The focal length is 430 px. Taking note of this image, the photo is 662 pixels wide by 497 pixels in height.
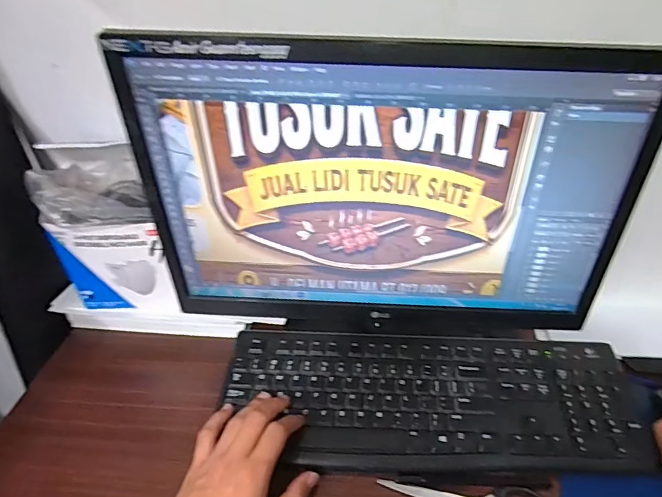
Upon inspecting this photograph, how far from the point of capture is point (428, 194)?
37.9 cm

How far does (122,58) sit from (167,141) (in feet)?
0.216

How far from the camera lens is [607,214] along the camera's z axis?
1.216 ft

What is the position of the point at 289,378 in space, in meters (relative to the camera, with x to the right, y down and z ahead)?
(-0.043, 0.142, 0.466)

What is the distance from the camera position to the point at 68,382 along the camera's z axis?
1.706 feet

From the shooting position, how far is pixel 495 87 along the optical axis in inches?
12.99

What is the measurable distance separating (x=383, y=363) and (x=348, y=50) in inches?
12.30

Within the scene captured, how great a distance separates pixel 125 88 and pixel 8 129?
231mm

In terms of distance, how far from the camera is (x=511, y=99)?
1.075 feet

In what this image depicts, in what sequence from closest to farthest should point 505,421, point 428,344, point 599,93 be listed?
1. point 599,93
2. point 505,421
3. point 428,344

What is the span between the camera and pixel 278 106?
14.04 inches

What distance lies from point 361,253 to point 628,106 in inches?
9.90

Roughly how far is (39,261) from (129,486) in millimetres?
307

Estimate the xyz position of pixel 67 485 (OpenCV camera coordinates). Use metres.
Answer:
(-0.247, 0.225, 0.415)

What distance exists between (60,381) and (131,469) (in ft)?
0.500

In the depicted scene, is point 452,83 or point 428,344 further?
point 428,344

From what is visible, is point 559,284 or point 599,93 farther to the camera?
point 559,284

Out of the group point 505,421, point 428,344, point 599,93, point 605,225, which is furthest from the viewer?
point 428,344

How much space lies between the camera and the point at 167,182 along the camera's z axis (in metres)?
0.406

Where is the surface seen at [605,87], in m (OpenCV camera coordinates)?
(0.210, -0.122, 0.318)

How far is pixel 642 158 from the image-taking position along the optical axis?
33.8 centimetres

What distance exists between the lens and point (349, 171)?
0.378 metres

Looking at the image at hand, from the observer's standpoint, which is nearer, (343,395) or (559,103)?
(559,103)
